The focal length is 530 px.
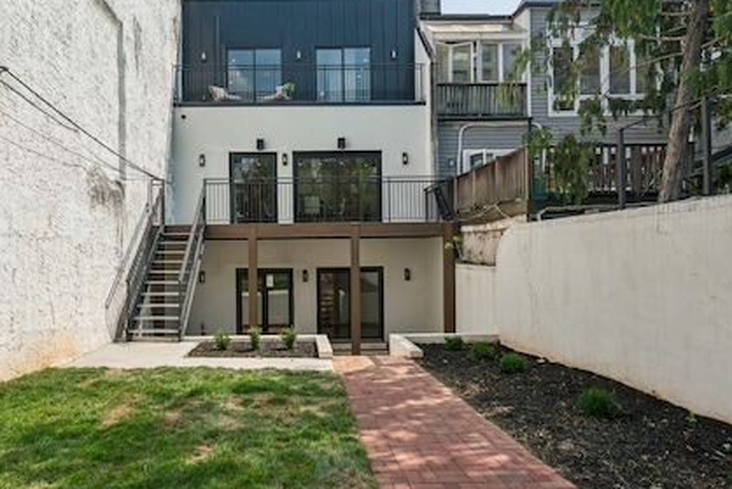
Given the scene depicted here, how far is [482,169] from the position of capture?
10.5m

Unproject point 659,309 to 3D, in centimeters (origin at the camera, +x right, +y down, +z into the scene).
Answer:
(289, 65, 563)

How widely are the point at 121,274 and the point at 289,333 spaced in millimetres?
3294

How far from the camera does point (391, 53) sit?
1457 cm

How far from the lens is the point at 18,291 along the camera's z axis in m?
5.77

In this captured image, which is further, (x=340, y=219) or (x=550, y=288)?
(x=340, y=219)

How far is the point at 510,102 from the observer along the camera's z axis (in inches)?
354

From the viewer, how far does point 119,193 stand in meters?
9.00

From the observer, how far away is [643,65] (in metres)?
8.66

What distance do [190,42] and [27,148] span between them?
9.00 meters

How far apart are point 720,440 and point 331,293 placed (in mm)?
9553

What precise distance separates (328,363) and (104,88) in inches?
233

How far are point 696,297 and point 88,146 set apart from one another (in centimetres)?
801

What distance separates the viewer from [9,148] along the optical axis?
18.4 feet

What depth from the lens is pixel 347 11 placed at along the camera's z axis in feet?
47.7

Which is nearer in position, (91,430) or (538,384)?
(91,430)

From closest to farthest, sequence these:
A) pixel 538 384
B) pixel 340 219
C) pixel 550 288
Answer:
1. pixel 538 384
2. pixel 550 288
3. pixel 340 219

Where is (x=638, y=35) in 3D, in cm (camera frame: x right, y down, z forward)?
(384, -298, 807)

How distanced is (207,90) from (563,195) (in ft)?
31.2

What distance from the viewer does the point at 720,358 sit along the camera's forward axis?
4.83m

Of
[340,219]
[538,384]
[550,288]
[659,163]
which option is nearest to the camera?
[538,384]

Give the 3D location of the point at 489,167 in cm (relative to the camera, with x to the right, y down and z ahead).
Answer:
(225, -144, 1019)

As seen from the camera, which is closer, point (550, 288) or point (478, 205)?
point (550, 288)
